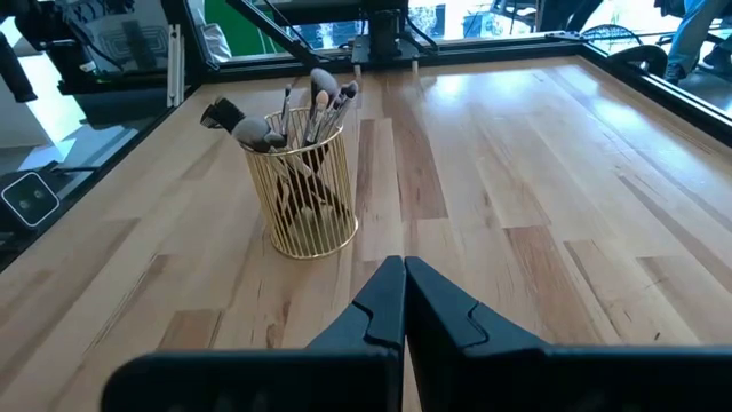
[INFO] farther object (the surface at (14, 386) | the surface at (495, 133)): The surface at (495, 133).
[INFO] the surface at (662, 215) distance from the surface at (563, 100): 266 millimeters.
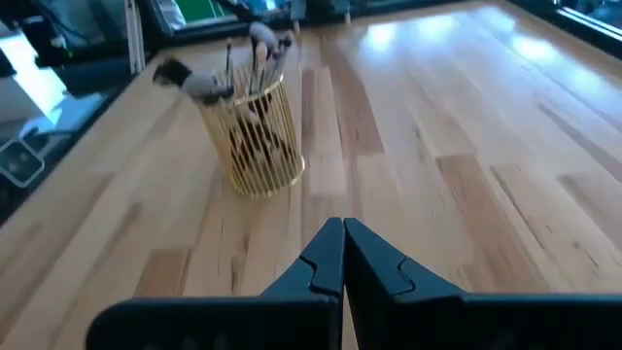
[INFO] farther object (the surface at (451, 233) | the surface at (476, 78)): The surface at (476, 78).
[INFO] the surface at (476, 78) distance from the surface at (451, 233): 262 millimeters.
